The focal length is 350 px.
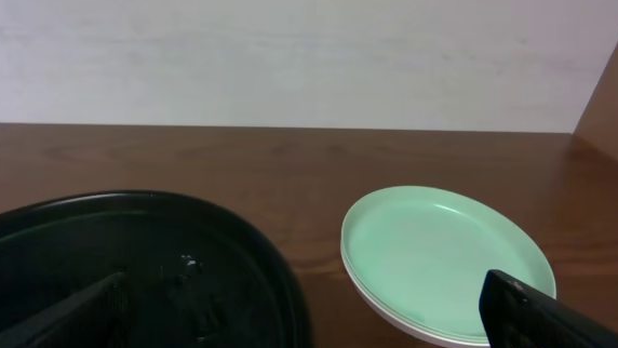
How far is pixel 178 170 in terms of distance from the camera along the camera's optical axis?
47.2cm

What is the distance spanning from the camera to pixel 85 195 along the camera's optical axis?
1.230ft

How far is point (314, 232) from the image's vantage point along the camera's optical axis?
14.82 inches

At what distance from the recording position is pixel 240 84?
563 mm

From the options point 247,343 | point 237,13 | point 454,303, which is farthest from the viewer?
point 237,13

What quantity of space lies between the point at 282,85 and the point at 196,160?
0.611ft

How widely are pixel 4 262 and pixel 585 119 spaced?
2.854 feet

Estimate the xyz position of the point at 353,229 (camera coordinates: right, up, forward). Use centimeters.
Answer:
(4.4, -5.5, 35.1)

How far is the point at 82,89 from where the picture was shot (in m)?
0.55

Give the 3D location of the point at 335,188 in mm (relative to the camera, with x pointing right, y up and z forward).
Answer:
(34, -19, 457)

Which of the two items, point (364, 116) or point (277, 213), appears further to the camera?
point (364, 116)

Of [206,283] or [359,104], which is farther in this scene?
[359,104]

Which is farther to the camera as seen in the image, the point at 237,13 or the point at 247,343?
the point at 237,13

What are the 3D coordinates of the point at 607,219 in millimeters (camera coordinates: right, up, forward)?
(363, -56, 431)

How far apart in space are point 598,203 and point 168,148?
0.60 m

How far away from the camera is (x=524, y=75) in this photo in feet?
1.97

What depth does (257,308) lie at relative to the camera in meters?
0.28

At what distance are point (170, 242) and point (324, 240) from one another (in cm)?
15.5

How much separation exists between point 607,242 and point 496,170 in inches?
6.49

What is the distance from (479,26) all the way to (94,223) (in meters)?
0.60

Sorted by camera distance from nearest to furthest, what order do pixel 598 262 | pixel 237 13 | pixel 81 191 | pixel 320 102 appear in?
pixel 598 262 < pixel 81 191 < pixel 237 13 < pixel 320 102

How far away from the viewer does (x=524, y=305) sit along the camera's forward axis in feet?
0.26

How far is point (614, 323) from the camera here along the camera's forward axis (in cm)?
29.8
